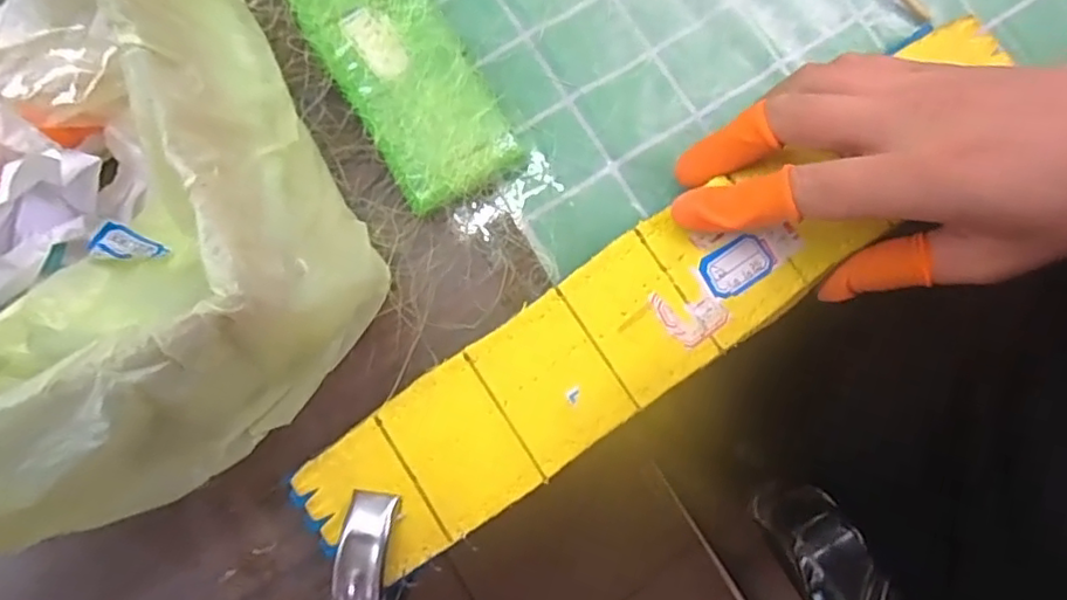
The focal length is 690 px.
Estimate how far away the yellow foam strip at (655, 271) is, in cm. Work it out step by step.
Edges: (326, 541), (1011, 59)
True size ≈ 34.5 cm
Size in pixels = √((1011 − 326)² + (541 − 59)²) = 838 px
Distance from the camera = focal length × true size ÷ size in pixels = 690 × 34.5 ÷ 838 = 28.4 cm
